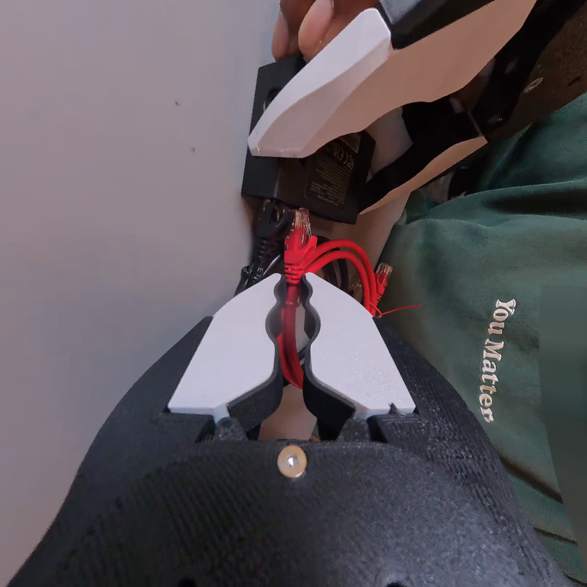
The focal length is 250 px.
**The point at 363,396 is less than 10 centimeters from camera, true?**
yes

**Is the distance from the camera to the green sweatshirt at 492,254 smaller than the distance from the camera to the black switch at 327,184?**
no

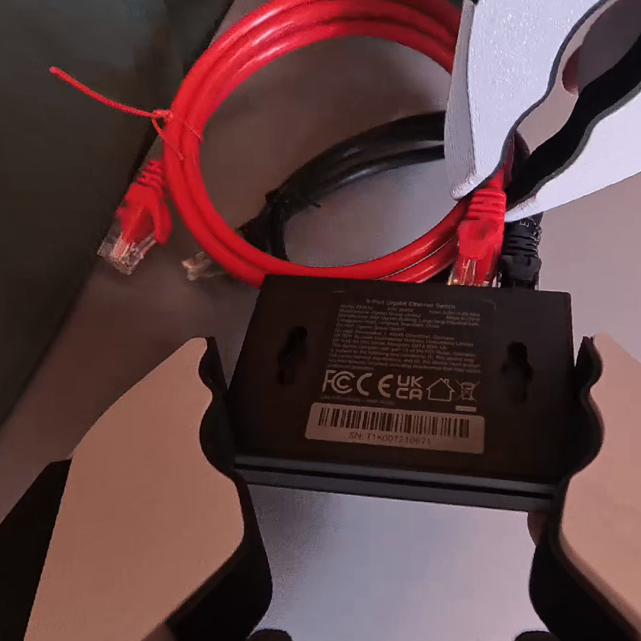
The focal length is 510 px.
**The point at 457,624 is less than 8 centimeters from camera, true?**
no

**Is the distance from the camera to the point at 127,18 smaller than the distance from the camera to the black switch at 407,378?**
no

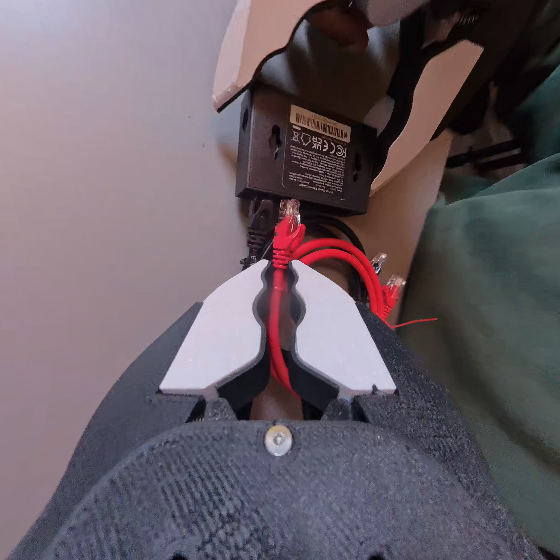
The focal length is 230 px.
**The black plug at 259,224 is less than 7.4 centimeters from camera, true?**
no

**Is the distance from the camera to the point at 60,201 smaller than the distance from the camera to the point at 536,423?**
yes

